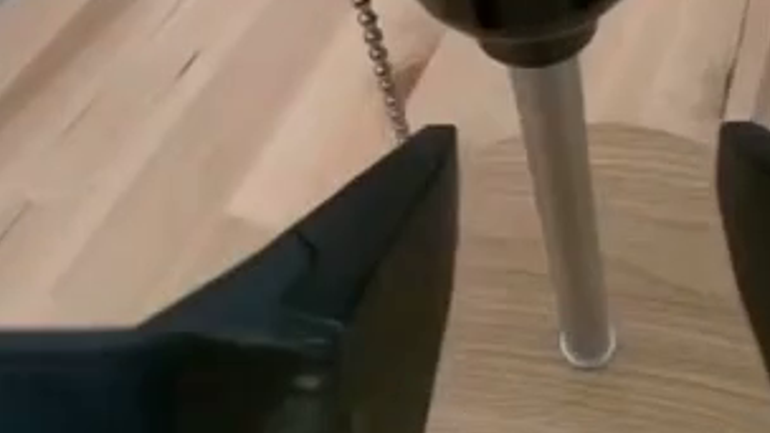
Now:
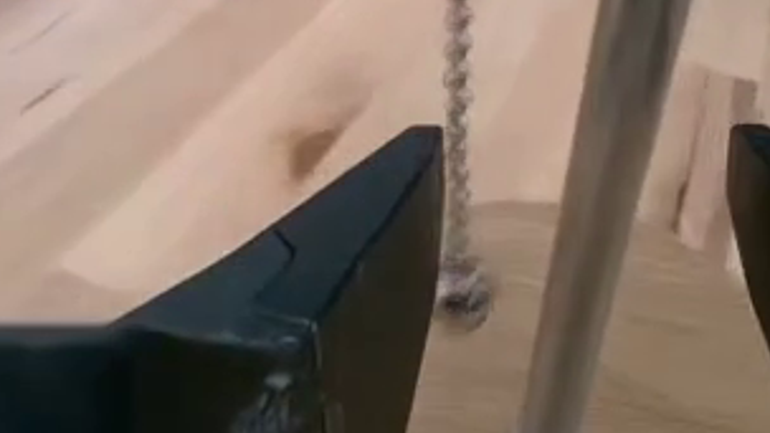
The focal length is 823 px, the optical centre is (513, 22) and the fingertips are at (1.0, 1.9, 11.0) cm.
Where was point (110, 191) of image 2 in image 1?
[253, 145]
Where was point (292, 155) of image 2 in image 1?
[389, 90]
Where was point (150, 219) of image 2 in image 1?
[286, 166]
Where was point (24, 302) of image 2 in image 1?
[209, 246]
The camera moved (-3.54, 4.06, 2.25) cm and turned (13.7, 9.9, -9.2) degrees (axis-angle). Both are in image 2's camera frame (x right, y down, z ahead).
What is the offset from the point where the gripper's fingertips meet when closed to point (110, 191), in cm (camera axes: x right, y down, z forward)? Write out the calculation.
Same point in image 1: (253, 145)
Lens distortion: small
Corrected for the turn = (253, 145) rotated by (-13.7, -9.9, 9.2) degrees = (26, 313)
Disparity in y = 313 - 191 = 122 px
Pixels from centre = 313 - 22 = 291 px
Depth = (focal length * move down - pixels from centre * move ahead) / disparity = (823 * 4.06 - 291 * 2.25) / 122 = (3341.38 - 654.75) / 122 = 2686.63 / 122 = 22.0 cm
Right of the camera = (x - centre x) * depth / focal length = (110 - 513) * 22.0 / 823 = -10.8 cm
Down from the camera = (y - centre y) * depth / focal length = (191 - 22) * 22.0 / 823 = 4.5 cm
Offset = (right, down, depth) - fingertips = (-10.8, 4.5, 22.0) - (1.0, 1.9, 11.0) = (-11.8, 2.6, 11.0) cm
Would the fingertips close on that exact spot? no
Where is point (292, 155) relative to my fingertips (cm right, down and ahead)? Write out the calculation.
Same point in image 1: (389, 90)
Lens distortion: small
Corrected for the turn = (389, 90) rotated by (-13.7, -9.9, 9.2) degrees = (201, 268)
Disparity in y = 268 - 155 = 113 px
Pixels from centre = 268 - 22 = 246 px
Depth = (focal length * move down - pixels from centre * move ahead) / disparity = (823 * 4.06 - 246 * 2.25) / 113 = (3341.38 - 553.5) / 113 = 2787.88 / 113 = 24.7 cm
Right of the camera = (x - centre x) * depth / focal length = (292 - 513) * 24.7 / 823 = -6.6 cm
Down from the camera = (y - centre y) * depth / focal length = (155 - 22) * 24.7 / 823 = 4.0 cm
Offset = (right, down, depth) - fingertips = (-6.6, 4.0, 24.7) - (1.0, 1.9, 11.0) = (-7.6, 2.1, 13.7) cm
Would the fingertips close on that exact spot? no
